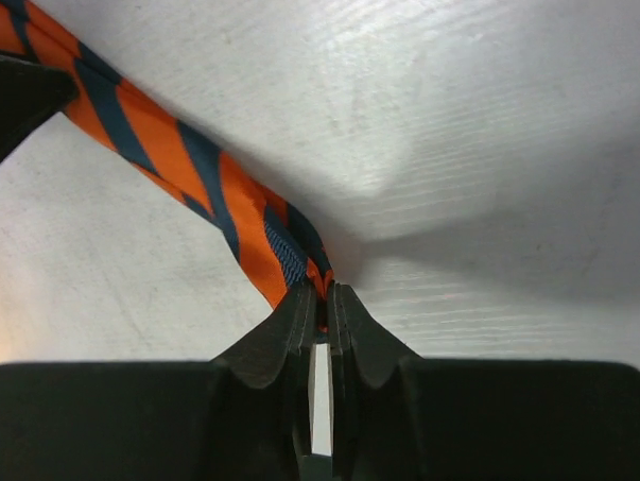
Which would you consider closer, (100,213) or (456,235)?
(456,235)

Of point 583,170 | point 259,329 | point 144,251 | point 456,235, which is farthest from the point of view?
point 144,251

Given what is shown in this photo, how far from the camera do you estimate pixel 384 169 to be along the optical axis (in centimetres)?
14.7

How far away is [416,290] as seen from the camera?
165mm

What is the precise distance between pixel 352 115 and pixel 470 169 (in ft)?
0.143

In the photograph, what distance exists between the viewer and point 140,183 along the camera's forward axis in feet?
0.687

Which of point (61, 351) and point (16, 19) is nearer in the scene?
point (16, 19)

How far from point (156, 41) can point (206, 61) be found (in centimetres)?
2.5

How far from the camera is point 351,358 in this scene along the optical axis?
8.0cm

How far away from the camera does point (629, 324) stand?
0.438 feet

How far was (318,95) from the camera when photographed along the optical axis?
0.146 m

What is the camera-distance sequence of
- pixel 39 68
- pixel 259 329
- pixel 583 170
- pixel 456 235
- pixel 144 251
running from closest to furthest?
pixel 259 329 < pixel 583 170 < pixel 456 235 < pixel 39 68 < pixel 144 251

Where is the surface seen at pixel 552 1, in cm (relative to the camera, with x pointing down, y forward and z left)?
(-6.2, 10.5, -6.0)

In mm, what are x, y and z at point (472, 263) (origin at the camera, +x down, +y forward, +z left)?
(8, 149, -55)

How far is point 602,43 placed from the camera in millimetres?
104

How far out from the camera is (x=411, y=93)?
131 mm

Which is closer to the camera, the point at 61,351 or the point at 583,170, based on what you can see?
the point at 583,170

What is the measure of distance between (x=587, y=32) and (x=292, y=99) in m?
0.091

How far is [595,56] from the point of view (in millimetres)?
106

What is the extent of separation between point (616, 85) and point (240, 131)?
0.125m

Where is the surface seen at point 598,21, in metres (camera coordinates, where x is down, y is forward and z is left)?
(-0.055, 0.103, -0.070)

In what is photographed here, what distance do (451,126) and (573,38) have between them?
0.126 ft

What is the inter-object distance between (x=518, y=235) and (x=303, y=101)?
8.7 centimetres
